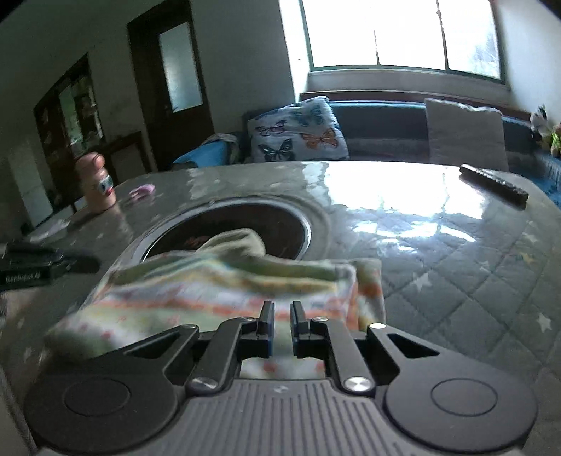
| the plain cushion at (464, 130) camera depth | 1.33 metres. |
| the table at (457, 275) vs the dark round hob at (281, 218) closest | The table. |
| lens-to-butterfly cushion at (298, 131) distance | 1.63 metres. |
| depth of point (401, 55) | 1.97 metres. |
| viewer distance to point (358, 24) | 1.94 metres. |
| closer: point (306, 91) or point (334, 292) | Point (334, 292). |
